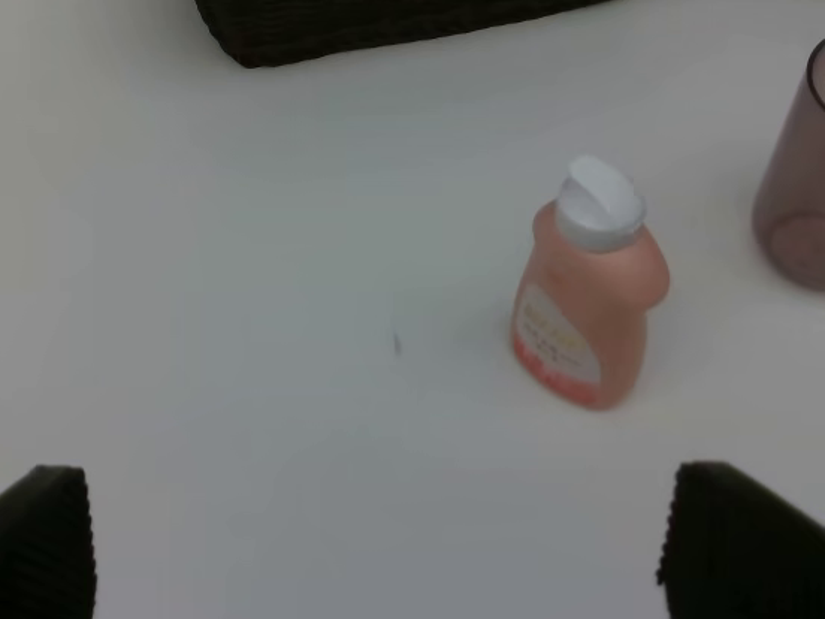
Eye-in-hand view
remaining fingertip advance to the bottle: 0.19 m.
fingertip-to-bottle lateral offset: 0.08 m to the right.
